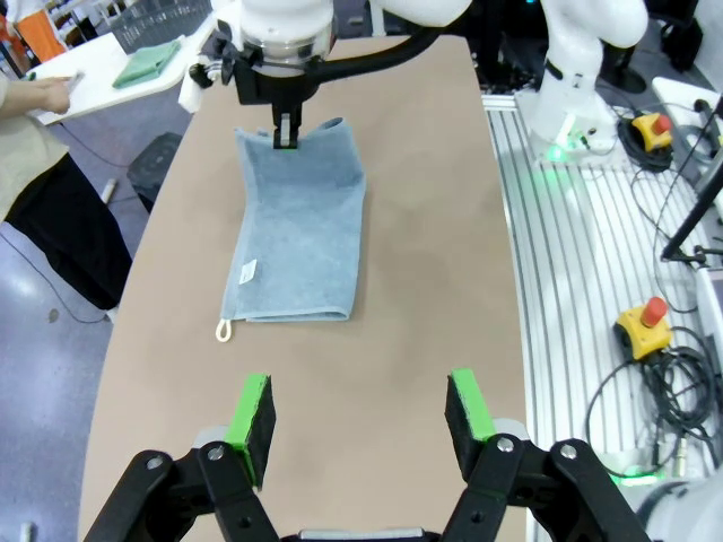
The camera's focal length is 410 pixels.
1. am i right that pixel (177,53) is further from camera than pixel (80,395)
no
2. Looking at this photo, what's the depth of pixel (381,422) in centimeters? Round it.
46 centimetres.
3. Kindly provide the distance between pixel (121,173) and pixel (355,513). Measure in centimeters. Round it.
Approximately 234 centimetres.
4. Between pixel (394,512) and pixel (80,395), how far is it in centimeters? Round it.
166 centimetres
5. Would you say pixel (394,512) or pixel (121,173) is farther from the camera?
My answer is pixel (121,173).
